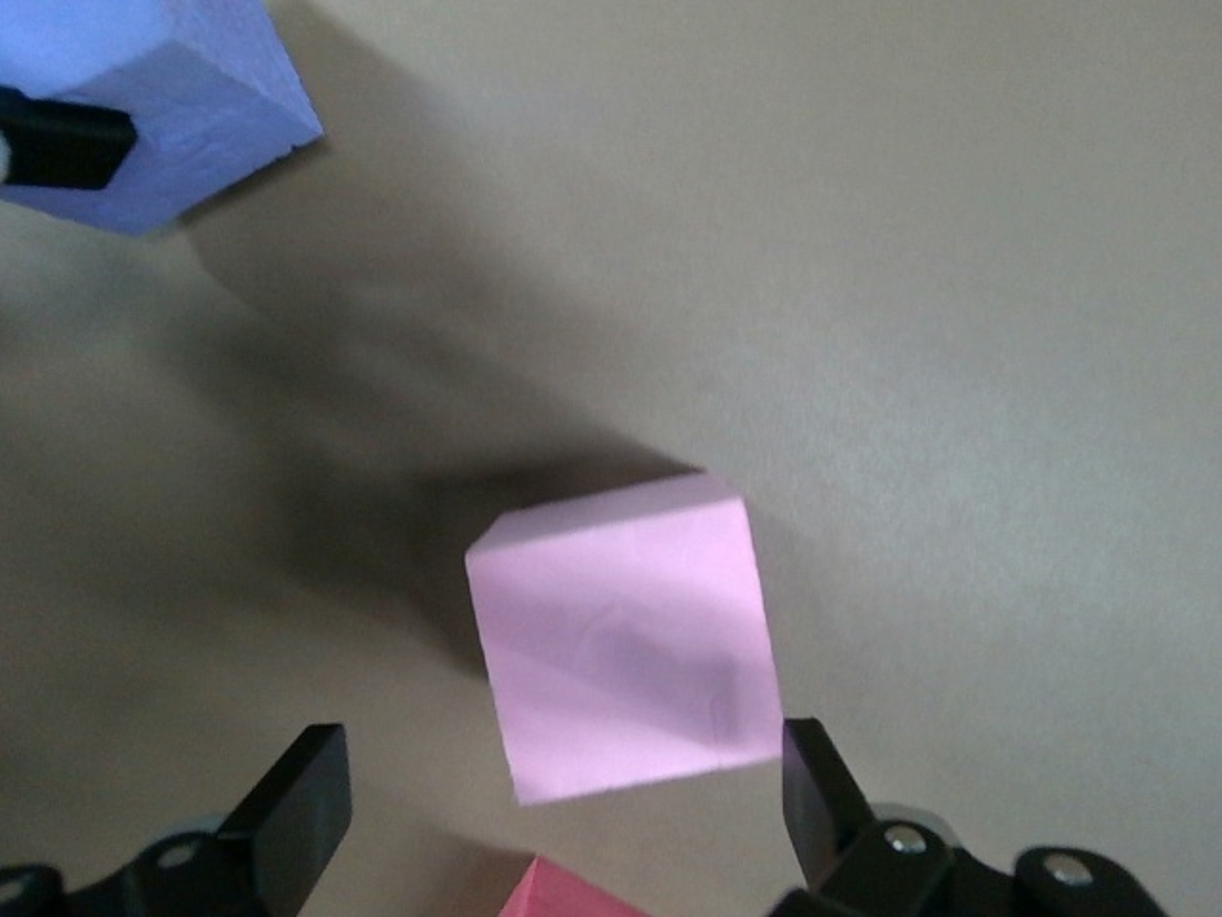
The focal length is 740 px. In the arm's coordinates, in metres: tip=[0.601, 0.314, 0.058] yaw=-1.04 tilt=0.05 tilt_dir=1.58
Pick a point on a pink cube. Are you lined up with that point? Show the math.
Pink cube: at (621, 631)
Where the gripper would land: (568, 723)
Offset right in the picture ≈ 0.012 m
Offset up in the picture ≈ 0.022 m
Picture right, in the arm's axes = (cos(yaw), sin(yaw)) = (cos(-1.04), sin(-1.04)) = (0.506, -0.862)
Picture up, in the arm's axes = (-sin(yaw), cos(yaw)) = (0.862, 0.506)
Move = offset right · picture right + offset up · picture up = 0.012 · (0.506, -0.862) + 0.022 · (0.862, 0.506) = (0.025, 0.001) m
Target = tip + move = (0.601, 0.314) + (0.025, 0.001) = (0.626, 0.315) m
Length of the move = √(0.025² + 0.001²) = 0.025 m
Lined up (within 0.02 m)? 0.025 ≥ 0.02, so no
